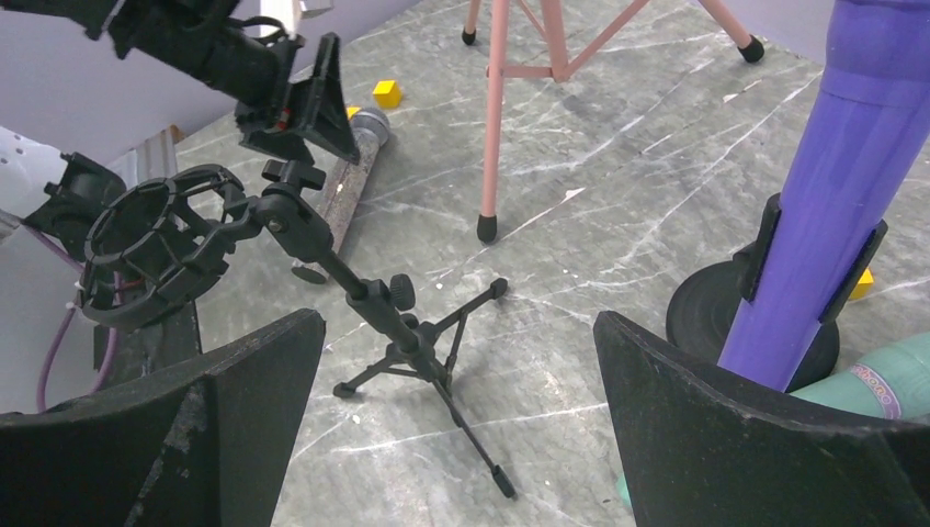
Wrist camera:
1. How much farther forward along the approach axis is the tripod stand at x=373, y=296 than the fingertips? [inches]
2.8 inches.
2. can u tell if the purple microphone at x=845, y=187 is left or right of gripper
Right.
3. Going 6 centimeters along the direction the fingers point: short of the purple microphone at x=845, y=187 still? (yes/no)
No.
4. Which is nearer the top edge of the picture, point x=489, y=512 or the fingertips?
The fingertips.
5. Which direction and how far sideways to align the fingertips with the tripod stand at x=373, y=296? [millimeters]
Left by 50 millimeters.
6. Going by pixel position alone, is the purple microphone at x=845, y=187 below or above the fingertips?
Above.
